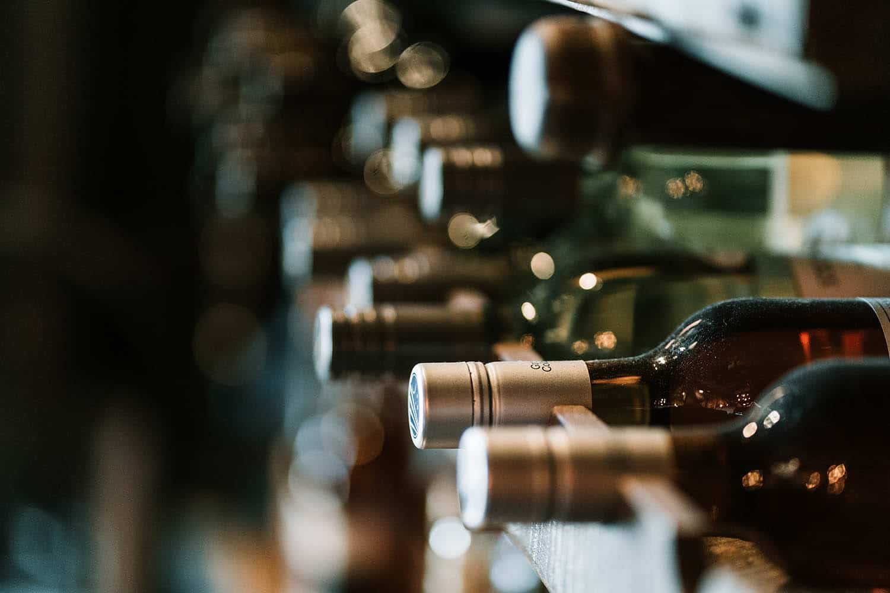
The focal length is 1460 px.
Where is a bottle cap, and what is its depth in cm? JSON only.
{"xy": [552, 471], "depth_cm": 40.0}
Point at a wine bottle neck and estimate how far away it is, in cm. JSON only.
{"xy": [622, 389], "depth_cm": 49.7}
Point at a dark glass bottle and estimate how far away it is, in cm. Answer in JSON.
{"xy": [464, 317], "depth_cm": 60.1}
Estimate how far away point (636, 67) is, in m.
0.64
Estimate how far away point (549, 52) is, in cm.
62.5
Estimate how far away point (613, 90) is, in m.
0.63
